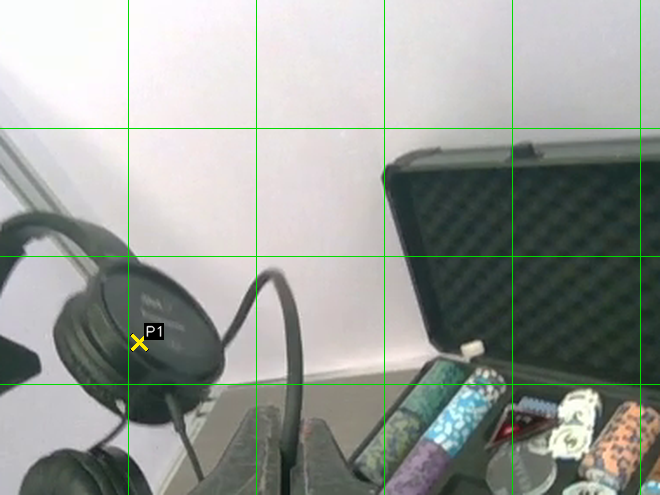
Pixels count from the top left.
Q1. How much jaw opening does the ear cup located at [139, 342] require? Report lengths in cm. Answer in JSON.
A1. {"result_cm": 6.8}

